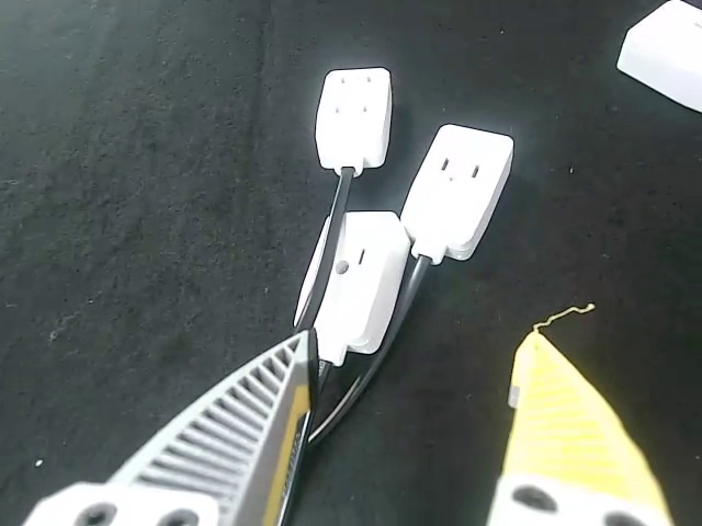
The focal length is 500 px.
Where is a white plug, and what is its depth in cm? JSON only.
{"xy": [462, 178], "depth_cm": 18.4}
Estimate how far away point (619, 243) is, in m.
0.181
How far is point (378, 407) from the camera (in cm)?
16.9
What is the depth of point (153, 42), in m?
0.279
